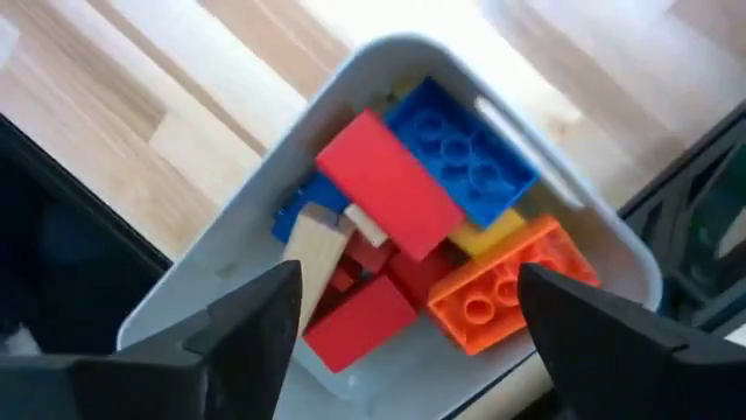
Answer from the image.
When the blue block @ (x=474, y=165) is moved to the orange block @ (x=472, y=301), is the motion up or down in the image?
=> Down
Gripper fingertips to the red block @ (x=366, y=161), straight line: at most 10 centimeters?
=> Yes
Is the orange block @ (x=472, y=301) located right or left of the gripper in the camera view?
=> Right
